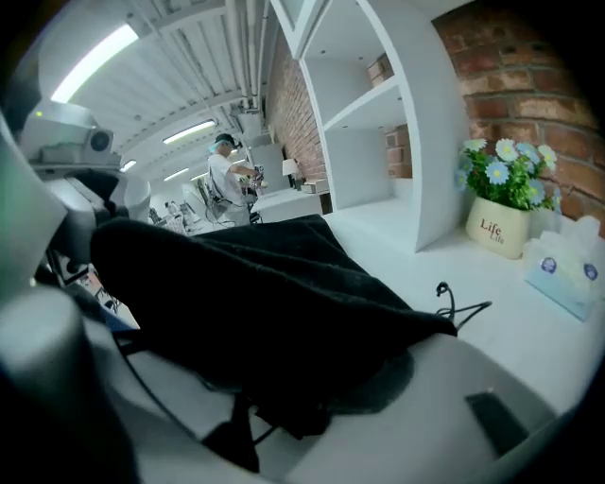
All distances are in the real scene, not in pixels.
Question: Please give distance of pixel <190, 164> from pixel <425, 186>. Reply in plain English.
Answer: Approximately 509.5 cm.

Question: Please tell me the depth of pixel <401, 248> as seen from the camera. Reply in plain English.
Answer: Around 21.2 cm.

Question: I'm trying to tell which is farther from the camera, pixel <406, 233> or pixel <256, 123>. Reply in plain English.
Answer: I think pixel <256, 123>.

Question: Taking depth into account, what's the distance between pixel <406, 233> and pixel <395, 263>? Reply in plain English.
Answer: About 9.7 cm, straight-line.

